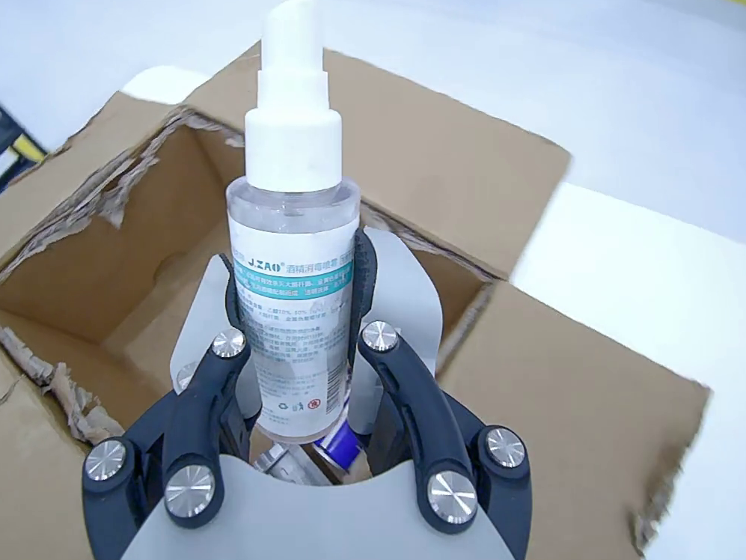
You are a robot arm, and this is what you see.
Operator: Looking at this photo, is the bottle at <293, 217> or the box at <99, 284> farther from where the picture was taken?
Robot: the box
